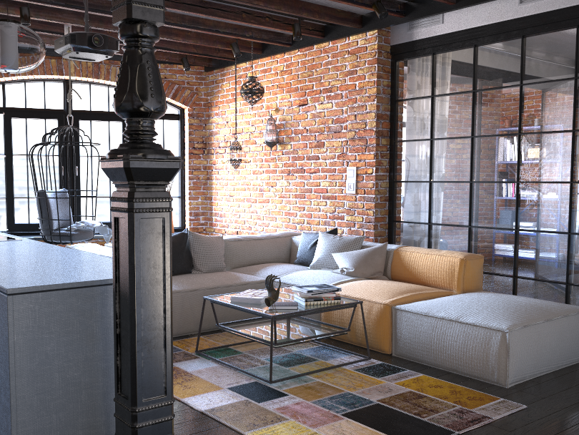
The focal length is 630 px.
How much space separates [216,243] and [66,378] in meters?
3.49

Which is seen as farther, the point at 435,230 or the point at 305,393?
the point at 435,230

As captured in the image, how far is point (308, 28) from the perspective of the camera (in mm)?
6196

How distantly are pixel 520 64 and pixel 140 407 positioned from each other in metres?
4.17

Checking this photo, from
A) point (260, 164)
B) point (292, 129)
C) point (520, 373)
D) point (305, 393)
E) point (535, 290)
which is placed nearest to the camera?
point (305, 393)

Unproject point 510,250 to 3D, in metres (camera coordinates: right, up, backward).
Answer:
(1.76, -0.27, -5.11)

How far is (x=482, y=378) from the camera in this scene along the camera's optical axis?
3810 mm

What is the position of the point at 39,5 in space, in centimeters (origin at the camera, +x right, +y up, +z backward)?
(-220, 186, -557)

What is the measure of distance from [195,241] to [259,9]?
2140 mm

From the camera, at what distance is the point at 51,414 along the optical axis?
2.14 meters

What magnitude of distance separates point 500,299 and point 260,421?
2.00 metres

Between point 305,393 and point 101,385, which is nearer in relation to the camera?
point 101,385

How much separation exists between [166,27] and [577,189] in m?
4.10

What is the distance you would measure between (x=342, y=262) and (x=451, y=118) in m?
1.55

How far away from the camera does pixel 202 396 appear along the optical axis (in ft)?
11.4

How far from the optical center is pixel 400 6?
5.49m

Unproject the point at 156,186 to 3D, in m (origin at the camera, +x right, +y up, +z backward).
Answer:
(-0.42, 0.10, -2.01)

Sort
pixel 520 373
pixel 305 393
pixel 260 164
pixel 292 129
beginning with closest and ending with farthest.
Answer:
pixel 305 393
pixel 520 373
pixel 292 129
pixel 260 164

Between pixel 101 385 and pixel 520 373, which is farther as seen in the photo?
pixel 520 373

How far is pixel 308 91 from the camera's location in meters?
6.62

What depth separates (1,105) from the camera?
4148 cm

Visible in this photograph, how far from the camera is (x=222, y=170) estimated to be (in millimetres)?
7915

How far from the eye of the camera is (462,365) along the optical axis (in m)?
3.90
